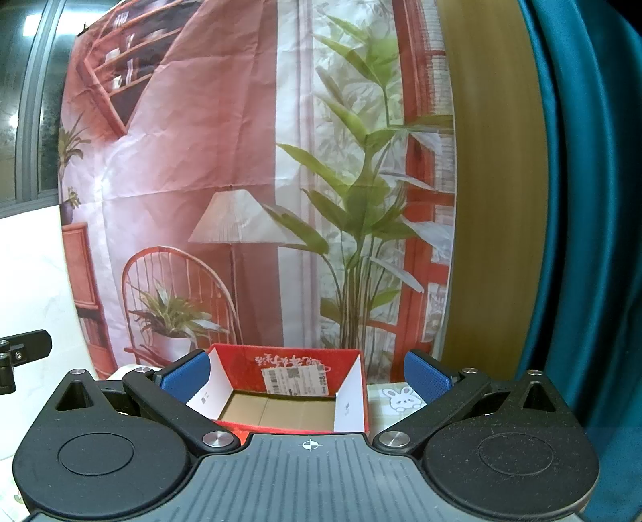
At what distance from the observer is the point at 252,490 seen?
4.2 centimetres

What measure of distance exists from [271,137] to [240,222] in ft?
0.663

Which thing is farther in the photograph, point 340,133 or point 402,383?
point 402,383

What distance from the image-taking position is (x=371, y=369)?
2.440 ft

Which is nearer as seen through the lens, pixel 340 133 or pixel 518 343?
pixel 340 133

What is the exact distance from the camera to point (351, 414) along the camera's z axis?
1.442ft

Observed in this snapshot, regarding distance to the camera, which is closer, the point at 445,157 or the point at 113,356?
the point at 445,157

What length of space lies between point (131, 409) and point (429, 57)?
74.2 cm

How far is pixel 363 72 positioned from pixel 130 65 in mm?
675

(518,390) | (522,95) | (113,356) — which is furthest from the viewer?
(113,356)

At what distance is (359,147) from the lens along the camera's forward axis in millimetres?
579

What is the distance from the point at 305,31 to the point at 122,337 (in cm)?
104.6

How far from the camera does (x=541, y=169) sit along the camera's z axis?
51.6cm

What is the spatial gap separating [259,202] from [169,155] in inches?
11.19

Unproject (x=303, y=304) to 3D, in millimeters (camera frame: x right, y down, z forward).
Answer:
(-13, 63, 717)

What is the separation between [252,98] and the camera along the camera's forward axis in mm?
580

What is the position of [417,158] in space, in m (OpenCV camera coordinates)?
(0.227, -0.253, 0.563)

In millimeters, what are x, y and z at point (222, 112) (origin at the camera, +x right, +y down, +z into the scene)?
(-202, -387, 600)

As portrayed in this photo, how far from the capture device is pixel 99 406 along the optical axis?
58 mm

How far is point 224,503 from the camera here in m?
0.038

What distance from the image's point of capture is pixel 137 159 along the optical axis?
2.213ft

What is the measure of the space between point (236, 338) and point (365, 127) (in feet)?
1.945

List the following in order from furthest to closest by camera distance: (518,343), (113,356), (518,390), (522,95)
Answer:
(113,356) > (518,343) > (522,95) > (518,390)
